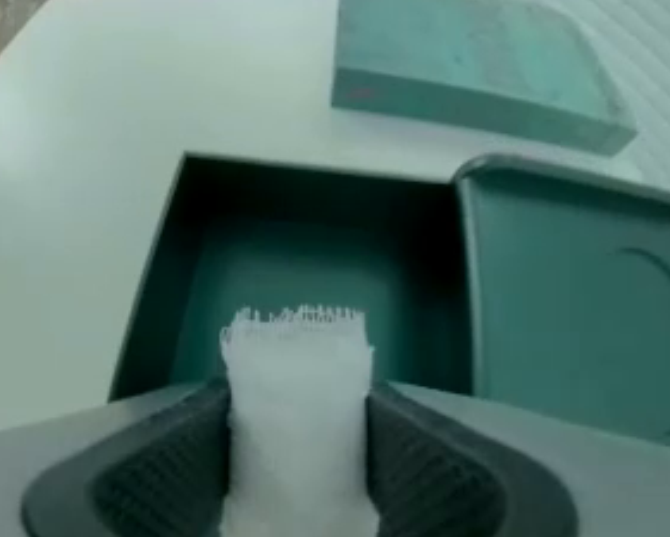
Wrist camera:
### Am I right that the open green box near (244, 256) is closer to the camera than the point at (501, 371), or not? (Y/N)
N

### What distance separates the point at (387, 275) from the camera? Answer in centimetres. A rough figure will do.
Roughly 21cm.

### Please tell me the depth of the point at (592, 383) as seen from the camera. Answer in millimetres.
The depth is 135mm.

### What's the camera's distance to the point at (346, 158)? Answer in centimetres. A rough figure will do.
I'd estimate 24cm.

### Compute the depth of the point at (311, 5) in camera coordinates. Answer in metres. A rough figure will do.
The depth is 0.30m.

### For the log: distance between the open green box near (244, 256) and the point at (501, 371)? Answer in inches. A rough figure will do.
Around 5in.

